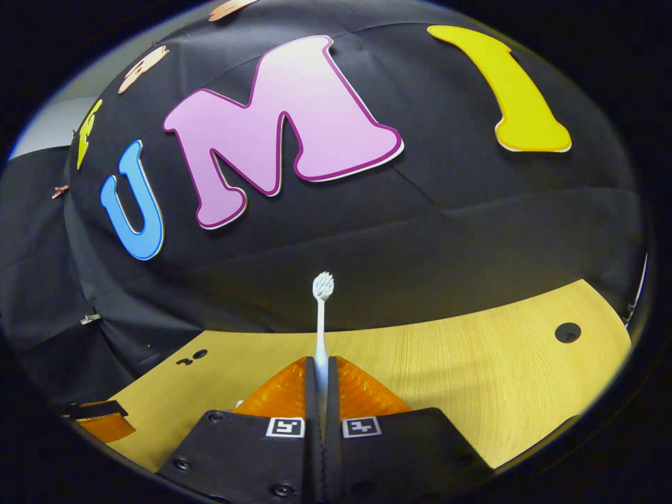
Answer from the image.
depth of the surface at x=486, y=365	0.220 m
distance from camera to the surface at x=273, y=307	0.449 m
closer to camera (the surface at x=198, y=401 vs the surface at x=215, y=334)	the surface at x=198, y=401
the surface at x=488, y=215 camera distance	0.259 m
the surface at x=456, y=340 range from camera	0.301 m
depth to the surface at x=258, y=384	0.334 m
straight-line distance the surface at x=456, y=340 to the surface at x=486, y=365	0.084 m
distance from the surface at x=488, y=215 to the surface at x=258, y=384	0.497 m
